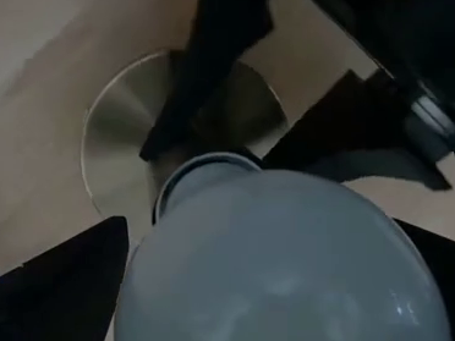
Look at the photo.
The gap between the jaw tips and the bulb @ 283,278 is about 0.048 meters.
